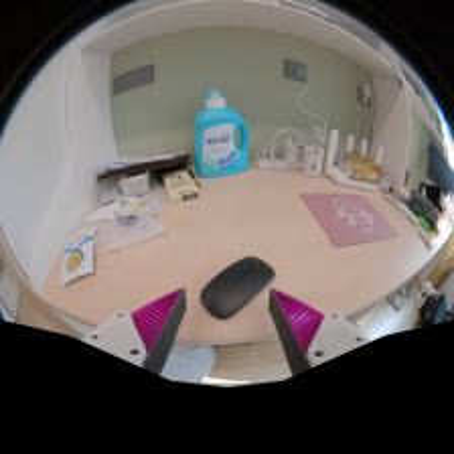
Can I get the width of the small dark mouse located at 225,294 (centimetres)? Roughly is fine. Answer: 5
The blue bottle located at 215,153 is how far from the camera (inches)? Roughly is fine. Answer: 19
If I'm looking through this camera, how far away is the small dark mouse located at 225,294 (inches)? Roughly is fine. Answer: 8
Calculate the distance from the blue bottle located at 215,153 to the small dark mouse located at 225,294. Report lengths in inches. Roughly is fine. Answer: 16
